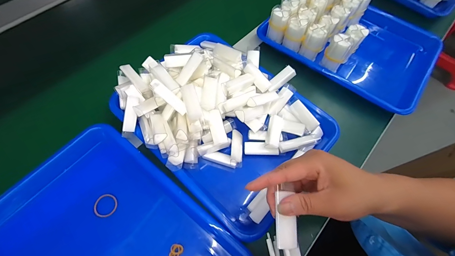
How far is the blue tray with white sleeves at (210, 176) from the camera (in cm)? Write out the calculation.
Edge pixels: (114, 92), (259, 237)
Physical size ≈ 33.5 cm
Size in pixels = √((259 - 114)² + (237 - 92)²) = 205 px
Focal length ≈ 230 px
Depth = focal length × physical size / size in pixels = 230 × 33.5 / 205 = 37.6 cm
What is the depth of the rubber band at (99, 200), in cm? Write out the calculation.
Edge pixels: (93, 205), (118, 205)
Physical size ≈ 3.6 cm
Size in pixels = 118 - 93 = 25 px
Depth = focal length × physical size / size in pixels = 230 × 3.6 / 25 = 33.1 cm
